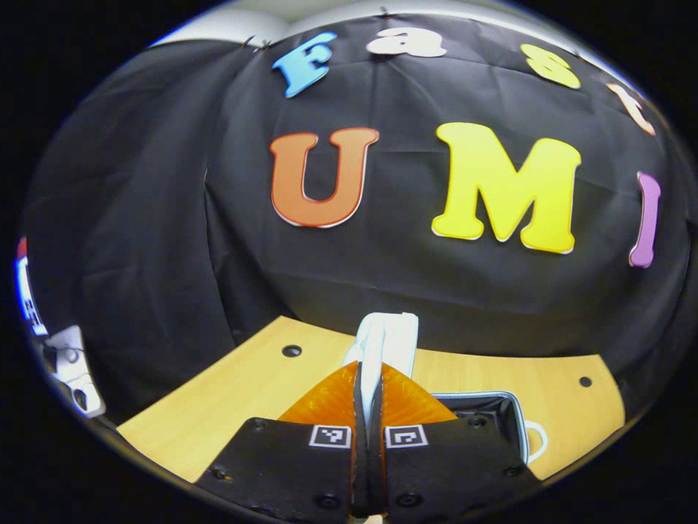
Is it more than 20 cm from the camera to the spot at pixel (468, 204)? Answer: yep
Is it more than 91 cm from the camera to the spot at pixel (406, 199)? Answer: nope
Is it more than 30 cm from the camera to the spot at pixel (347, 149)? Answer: yep
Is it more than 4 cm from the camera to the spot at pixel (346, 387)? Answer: yep
